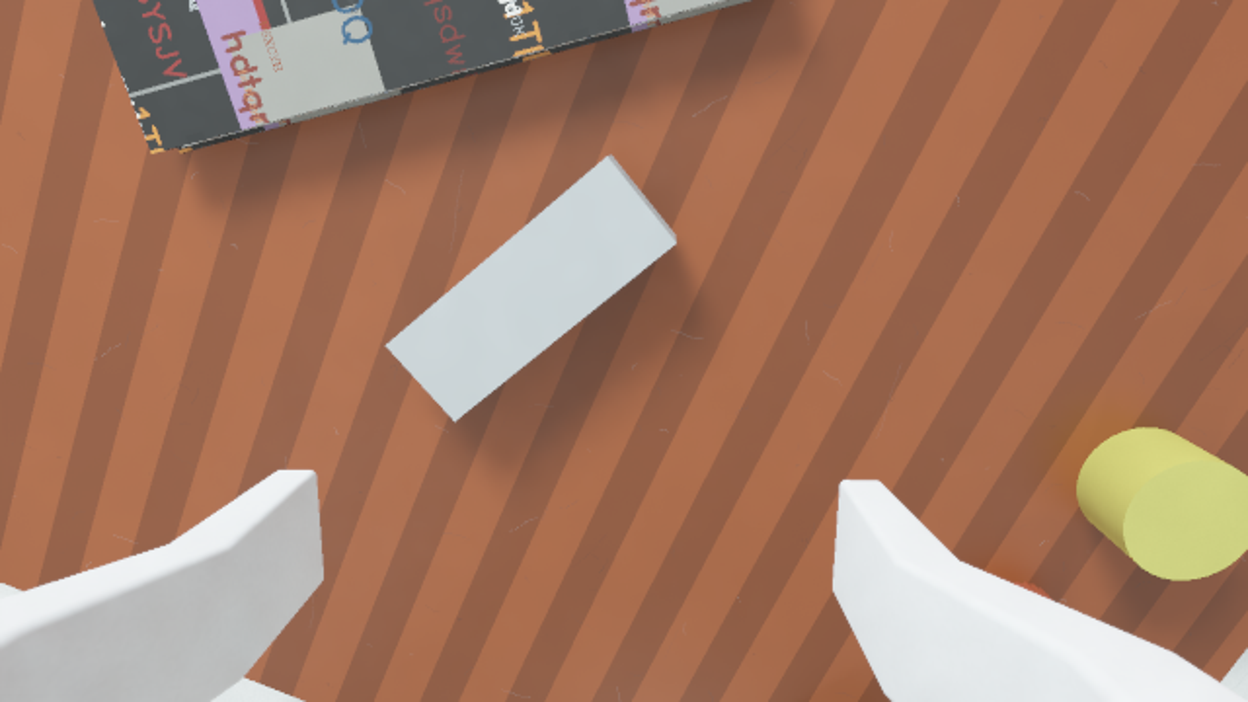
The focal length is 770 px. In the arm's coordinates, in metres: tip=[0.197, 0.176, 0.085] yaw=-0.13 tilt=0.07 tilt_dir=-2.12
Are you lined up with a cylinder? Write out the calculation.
Cylinder: at (1167, 504)
Where the gripper would land: (615, 355)
Error right in the picture ≈ 0.164 m
Error up in the picture ≈ -0.034 m
Picture right, in the arm's axes = (cos(yaw), sin(yaw)) = (cos(-0.13), sin(-0.13)) = (0.992, -0.130)
Picture up, in the arm's axes = (-sin(yaw), cos(yaw)) = (0.130, 0.992)
Move = error right · picture right + error up · picture up = 0.164 · (0.992, -0.130) + (-0.034) · (0.130, 0.992) = (0.158, -0.055) m
Goal = tip + move = (0.197, 0.176) + (0.158, -0.055) = (0.355, 0.121) m
Length of the move = √(0.158² + (-0.055)²) = 0.167 m
Lined up (within 0.02 m)? 0.167 ≥ 0.02, so no
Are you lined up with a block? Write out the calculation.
Block: at (533, 289)
Where the gripper would land: (615, 355)
Error right in the picture ≈ -0.022 m
Error up in the picture ≈ 0.025 m
Picture right, in the arm's axes = (cos(yaw), sin(yaw)) = (cos(-0.13), sin(-0.13)) = (0.992, -0.130)
Picture up, in the arm's axes = (-sin(yaw), cos(yaw)) = (0.130, 0.992)
Move = error right · picture right + error up · picture up = -0.022 · (0.992, -0.130) + 0.025 · (0.130, 0.992) = (-0.019, 0.028) m
Goal = tip + move = (0.197, 0.176) + (-0.019, 0.028) = (0.178, 0.204) m
Length of the move = √((-0.019)² + 0.028²) = 0.034 m
Lined up (within 0.02 m)? 0.034 ≥ 0.02, so no
